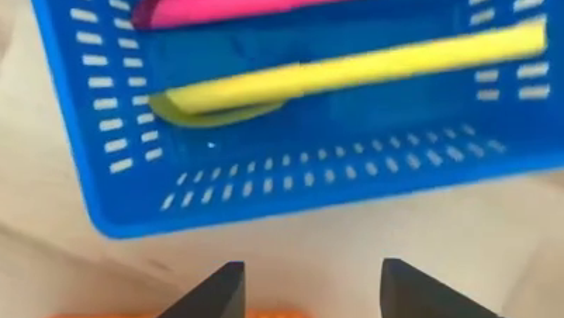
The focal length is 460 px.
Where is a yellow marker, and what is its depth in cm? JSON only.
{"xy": [362, 71], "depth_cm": 15.0}
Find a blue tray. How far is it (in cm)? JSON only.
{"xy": [319, 125], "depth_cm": 18.8}
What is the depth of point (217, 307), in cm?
7.8
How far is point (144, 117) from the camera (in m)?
0.17
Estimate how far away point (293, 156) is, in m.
0.18
